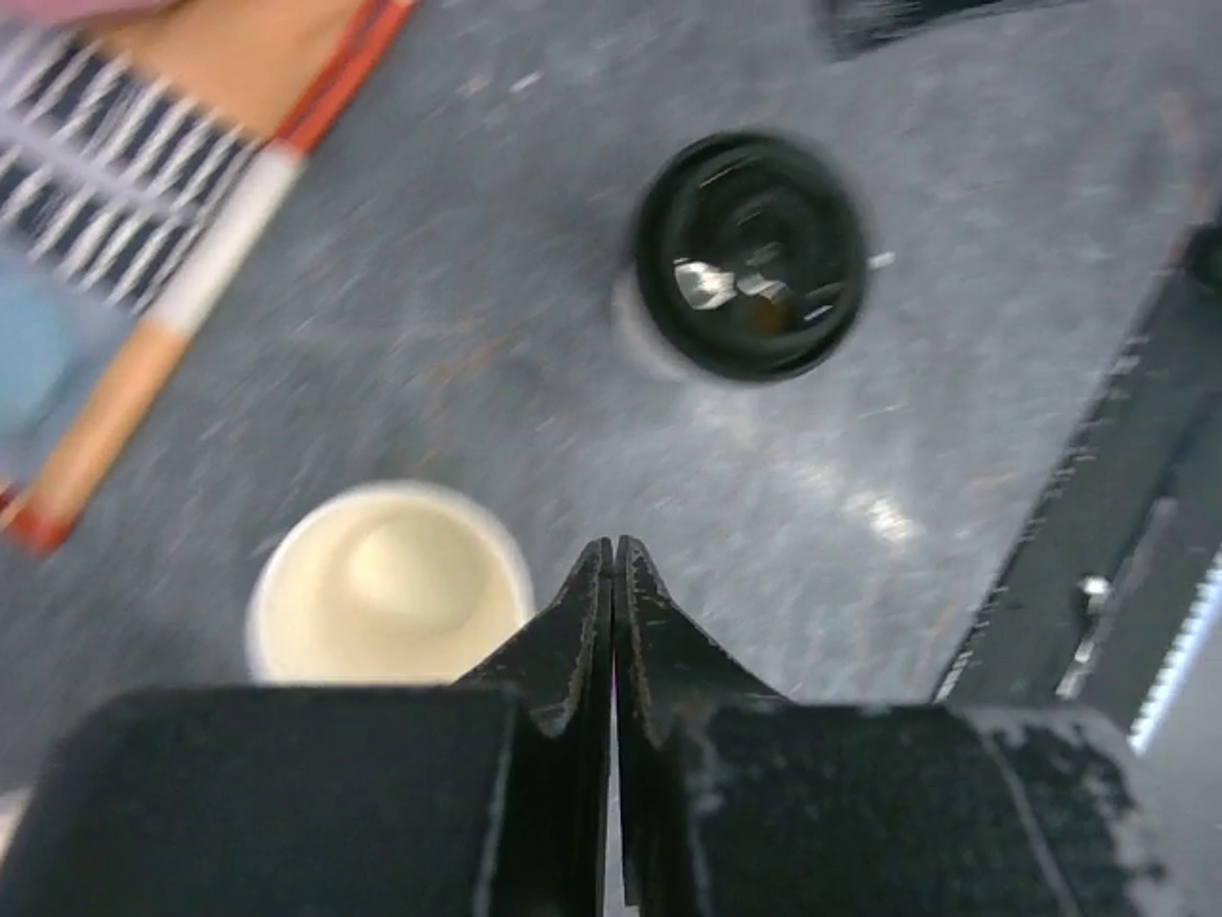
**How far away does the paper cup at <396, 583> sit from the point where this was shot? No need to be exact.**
35 cm

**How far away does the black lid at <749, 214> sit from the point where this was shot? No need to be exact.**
26 cm

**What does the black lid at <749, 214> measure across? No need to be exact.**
8 cm

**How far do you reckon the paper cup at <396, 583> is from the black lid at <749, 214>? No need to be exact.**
22 cm

